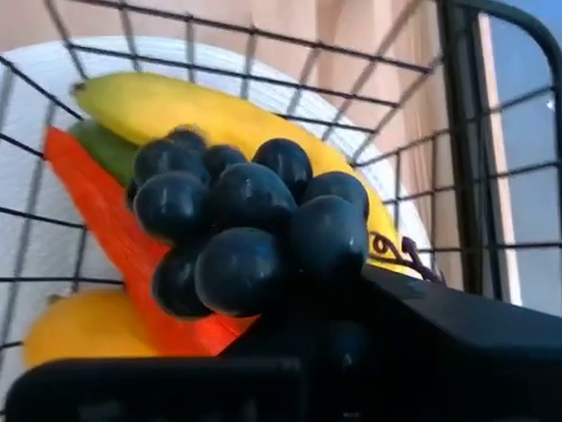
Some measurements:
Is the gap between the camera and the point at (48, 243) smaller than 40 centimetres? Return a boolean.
true
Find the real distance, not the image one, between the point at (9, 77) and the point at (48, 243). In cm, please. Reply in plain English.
Measured in 3D, the distance from the point at (9, 77) to the point at (48, 243) is 9.8 centimetres.
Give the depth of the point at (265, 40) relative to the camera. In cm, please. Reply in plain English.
In camera coordinates, the point at (265, 40) has a depth of 25.2 centimetres.
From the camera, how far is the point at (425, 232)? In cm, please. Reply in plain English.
Measured from the camera, the point at (425, 232) is 24.5 centimetres away.
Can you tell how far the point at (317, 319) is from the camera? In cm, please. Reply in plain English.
The camera is separated from the point at (317, 319) by 6.8 centimetres.
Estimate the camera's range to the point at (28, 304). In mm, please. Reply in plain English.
The camera sees the point at (28, 304) at a depth of 203 millimetres.
